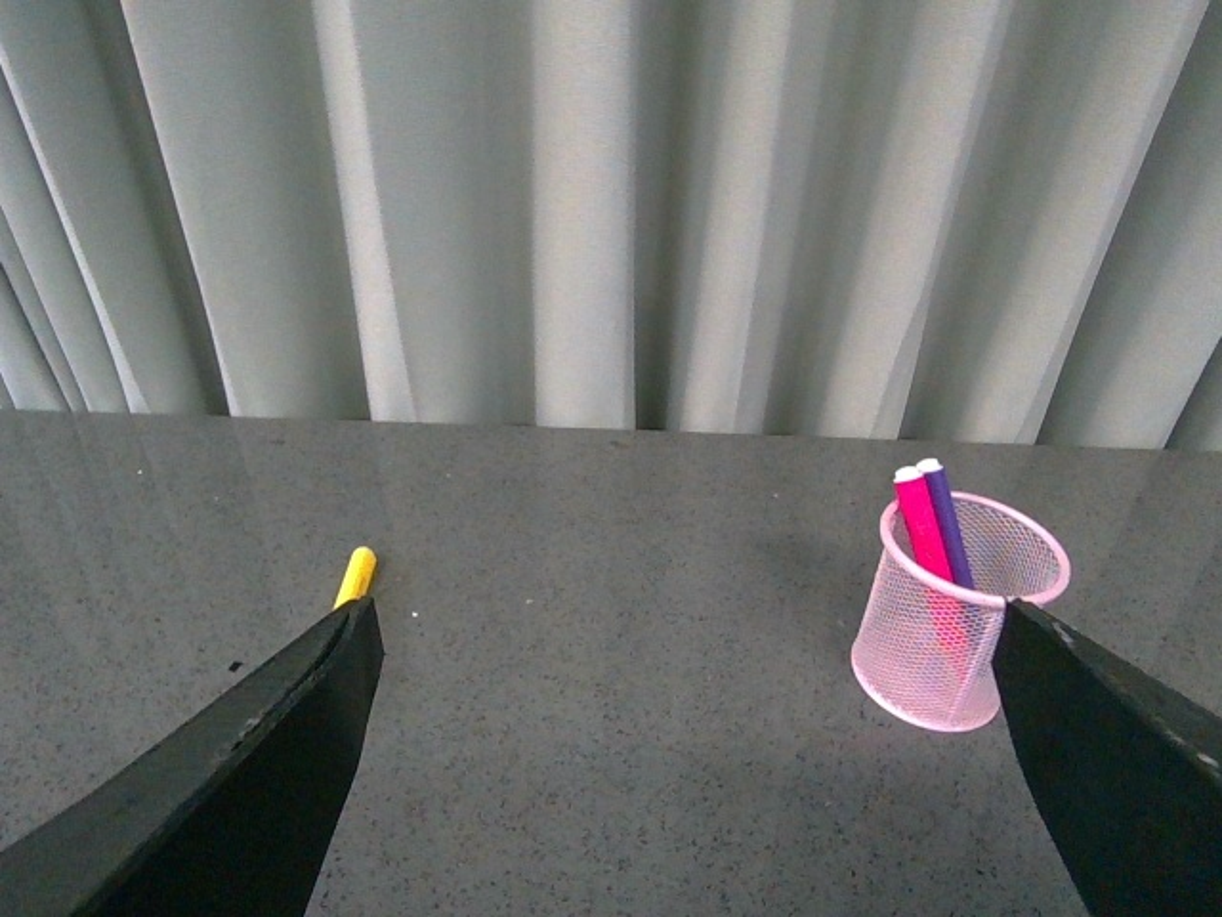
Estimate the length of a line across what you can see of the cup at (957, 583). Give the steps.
Actual span ≈ 12.6 cm
Endpoints: (892, 714), (997, 504)
Span in pixels = √((997 - 892)² + (714 - 504)²) = 235 px
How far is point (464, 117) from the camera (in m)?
0.556
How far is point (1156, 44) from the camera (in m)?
0.498
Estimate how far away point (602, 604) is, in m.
0.472
